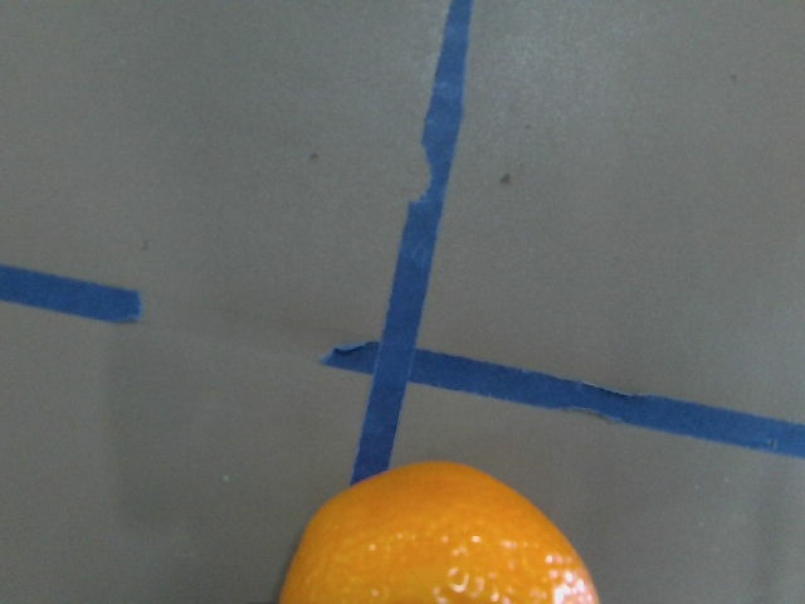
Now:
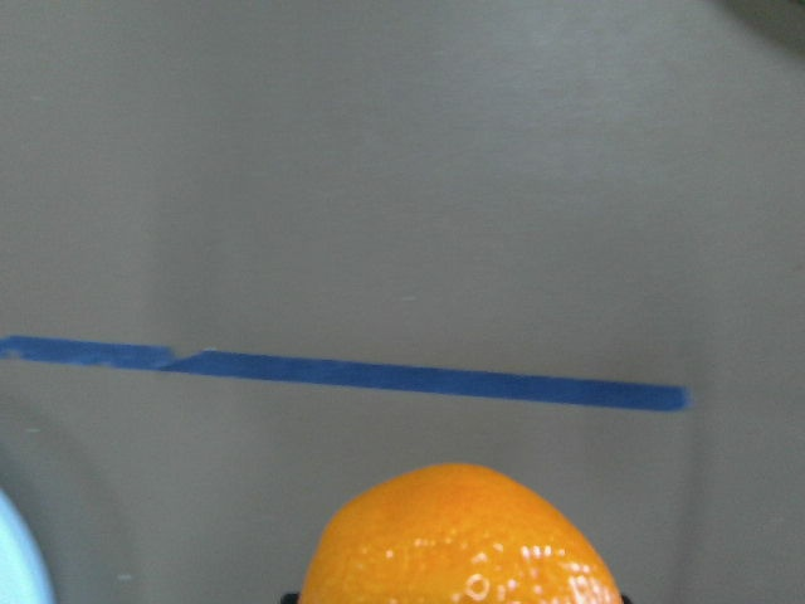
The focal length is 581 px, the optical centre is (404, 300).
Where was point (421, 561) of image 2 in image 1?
moved
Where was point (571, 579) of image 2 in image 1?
moved
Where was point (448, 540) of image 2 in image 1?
moved
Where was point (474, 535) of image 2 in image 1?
moved
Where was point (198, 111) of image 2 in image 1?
out of view
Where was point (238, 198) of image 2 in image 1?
out of view
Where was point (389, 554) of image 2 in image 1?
moved
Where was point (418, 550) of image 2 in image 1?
moved
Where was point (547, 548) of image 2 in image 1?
moved
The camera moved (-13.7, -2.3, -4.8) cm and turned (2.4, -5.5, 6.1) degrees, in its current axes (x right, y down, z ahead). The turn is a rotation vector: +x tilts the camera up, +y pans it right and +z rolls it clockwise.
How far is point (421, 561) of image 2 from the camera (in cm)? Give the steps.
In image 1: it moved, so can't triangulate
Depth ~ 14.1 cm
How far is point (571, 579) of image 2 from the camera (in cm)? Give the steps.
In image 1: it moved, so can't triangulate
Depth ~ 14.6 cm
